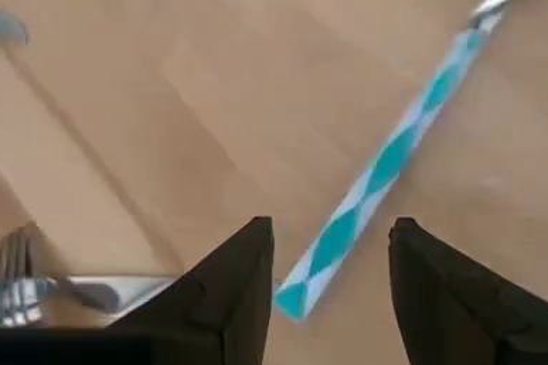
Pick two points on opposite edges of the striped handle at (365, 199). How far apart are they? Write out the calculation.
Actual size ≈ 13.8 cm
Edge pixels: (285, 313), (499, 11)
Size in the image = √((499 - 285)² + (313 - 11)²) = 370 px
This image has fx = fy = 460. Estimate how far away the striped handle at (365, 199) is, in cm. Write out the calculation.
Distance = focal length · actual size / size in the image = 460 · 13.8 / 370 = 17.2 cm
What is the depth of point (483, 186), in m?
0.166
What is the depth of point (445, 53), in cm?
16.9
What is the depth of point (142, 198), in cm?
20.4
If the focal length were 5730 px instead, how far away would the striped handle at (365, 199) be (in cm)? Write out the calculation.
Distance = focal length · actual size / size in the image = 5730 · 13.8 / 370 = 213.7 cm
